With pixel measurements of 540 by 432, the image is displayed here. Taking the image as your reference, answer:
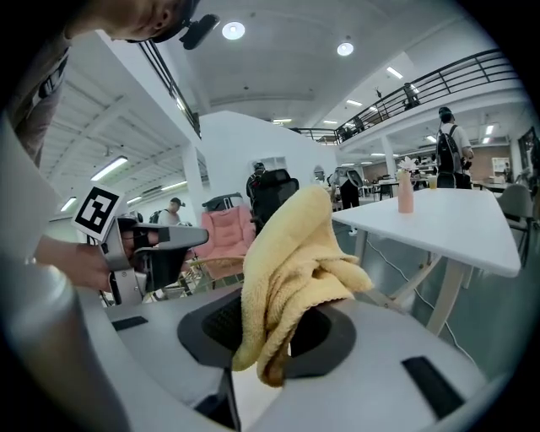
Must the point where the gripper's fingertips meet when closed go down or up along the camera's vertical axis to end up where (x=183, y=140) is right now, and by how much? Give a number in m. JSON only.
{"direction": "up", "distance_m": 1.506}

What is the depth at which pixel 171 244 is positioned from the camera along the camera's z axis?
0.474 feet

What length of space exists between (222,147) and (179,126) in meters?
1.478

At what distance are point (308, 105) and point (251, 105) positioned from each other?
2.900 m

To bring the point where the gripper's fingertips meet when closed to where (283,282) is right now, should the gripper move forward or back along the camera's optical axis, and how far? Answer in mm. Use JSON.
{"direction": "back", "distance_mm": 28}

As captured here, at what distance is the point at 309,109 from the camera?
537.9 centimetres

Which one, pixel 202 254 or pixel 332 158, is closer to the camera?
pixel 202 254

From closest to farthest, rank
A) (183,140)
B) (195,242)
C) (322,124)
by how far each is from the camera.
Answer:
1. (195,242)
2. (183,140)
3. (322,124)

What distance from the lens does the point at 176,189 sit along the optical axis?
4.064 meters

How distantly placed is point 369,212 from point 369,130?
5.586 m

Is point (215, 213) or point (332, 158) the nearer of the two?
point (215, 213)

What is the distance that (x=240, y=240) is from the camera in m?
1.433

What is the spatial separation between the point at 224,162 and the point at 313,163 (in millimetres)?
2603

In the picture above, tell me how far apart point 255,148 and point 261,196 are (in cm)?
236.6

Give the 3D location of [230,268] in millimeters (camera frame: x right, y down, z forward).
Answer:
(-377, 502, 1126)

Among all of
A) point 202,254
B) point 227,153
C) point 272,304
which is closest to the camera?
point 272,304

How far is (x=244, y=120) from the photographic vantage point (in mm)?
3044

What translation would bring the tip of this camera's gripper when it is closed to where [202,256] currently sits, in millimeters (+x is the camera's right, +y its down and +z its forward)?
(-617, 314, 943)

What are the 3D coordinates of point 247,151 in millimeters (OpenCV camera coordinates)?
(-605, -1711, 3129)

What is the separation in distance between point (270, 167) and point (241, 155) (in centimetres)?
81.9

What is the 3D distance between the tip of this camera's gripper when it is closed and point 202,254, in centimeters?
117.7

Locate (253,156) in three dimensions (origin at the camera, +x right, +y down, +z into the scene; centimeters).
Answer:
(-44.9, -157.7, 317.2)

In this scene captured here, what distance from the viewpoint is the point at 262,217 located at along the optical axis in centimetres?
140.9

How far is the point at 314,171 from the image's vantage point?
3.719m

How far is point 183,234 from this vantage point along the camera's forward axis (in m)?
0.162

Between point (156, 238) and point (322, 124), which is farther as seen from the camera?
point (322, 124)

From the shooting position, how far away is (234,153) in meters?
3.065
